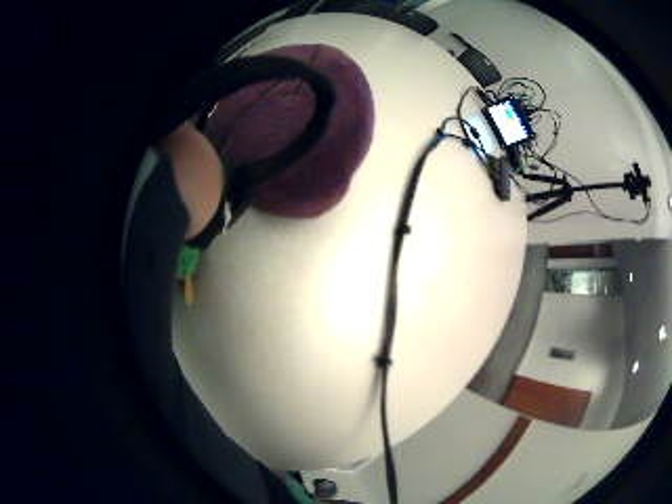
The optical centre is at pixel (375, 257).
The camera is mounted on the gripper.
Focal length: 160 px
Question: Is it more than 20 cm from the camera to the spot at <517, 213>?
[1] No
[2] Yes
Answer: 2

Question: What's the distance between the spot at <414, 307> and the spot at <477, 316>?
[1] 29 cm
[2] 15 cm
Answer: 2

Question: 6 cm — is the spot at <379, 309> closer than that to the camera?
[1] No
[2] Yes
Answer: 1

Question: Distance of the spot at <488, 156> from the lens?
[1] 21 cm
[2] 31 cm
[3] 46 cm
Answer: 1

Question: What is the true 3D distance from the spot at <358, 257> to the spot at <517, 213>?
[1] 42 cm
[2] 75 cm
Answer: 1

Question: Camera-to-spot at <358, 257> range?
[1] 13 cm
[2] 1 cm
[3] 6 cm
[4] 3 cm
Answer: 1

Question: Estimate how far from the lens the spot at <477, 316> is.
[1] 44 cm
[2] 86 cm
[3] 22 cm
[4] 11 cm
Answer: 3

